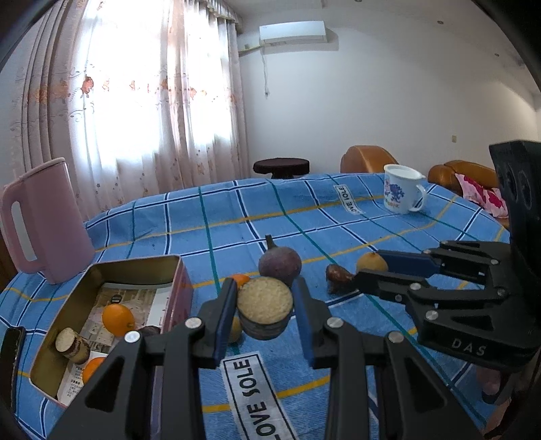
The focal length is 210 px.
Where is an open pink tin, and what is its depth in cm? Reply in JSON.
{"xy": [135, 267], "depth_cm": 22.6}
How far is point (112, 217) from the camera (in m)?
0.37
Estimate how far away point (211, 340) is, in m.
0.07
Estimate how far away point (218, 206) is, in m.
0.41
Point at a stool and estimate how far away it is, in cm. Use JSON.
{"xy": [281, 166], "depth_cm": 200.8}
